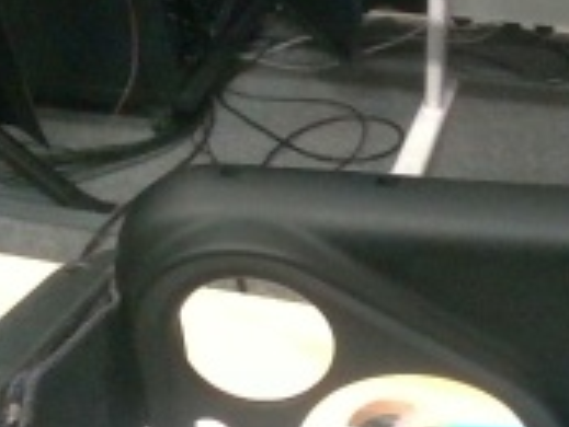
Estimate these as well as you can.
How far back from the lens is point column 215, row 234?
Options: 0.08 m | 0.16 m
0.08 m
How far apart, point to point, are point column 455, row 238 and point column 547, row 162?
Options: 1.61 m | 2.77 m
1.61 m
I need the actual distance from point column 103, row 211 to point column 261, row 136, not the on-screen one.
Options: 1.20 m | 2.04 m | 0.41 m | 0.70 m
0.41 m
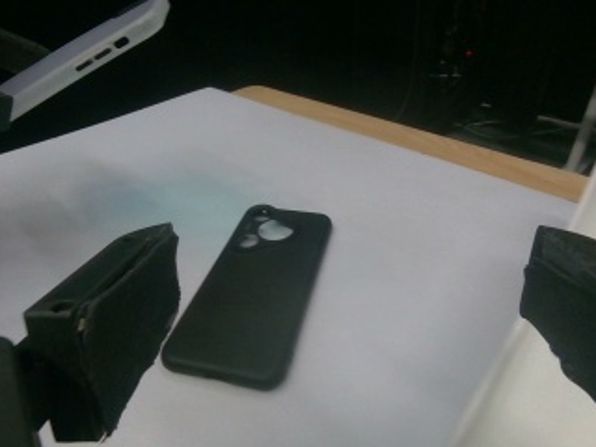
How far back from the lens is point column 270, row 138?
Options: 2.25 m | 1.07 m | 4.77 m | 0.50 m
0.50 m
How far apart, point to point, are point column 207, row 259 and point column 183, row 421?
Options: 0.20 m | 0.13 m
0.13 m
I need the actual distance from point column 112, row 198 to point column 270, row 138, not the on-screen one.
Options: 0.20 m | 0.09 m
0.20 m
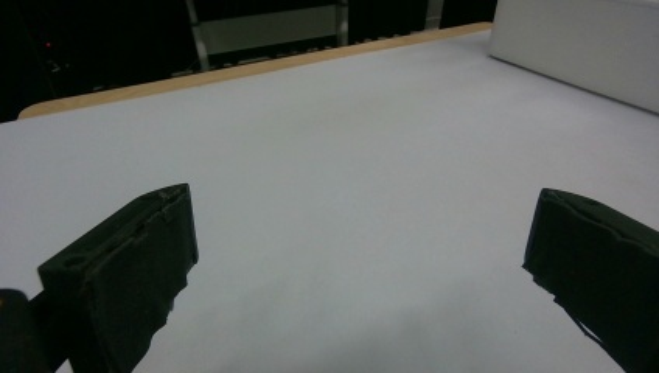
How far back from the lens is point column 221, row 350?
Options: 0.11 m | 0.16 m
0.16 m
How far apart, point to point, are point column 636, row 260 and point column 221, row 350?
Options: 0.16 m | 0.02 m | 0.08 m | 0.04 m
0.16 m
I need the actual distance from point column 400, row 159 to point column 347, row 282, not the on-screen one.
Options: 0.07 m | 0.13 m
0.13 m
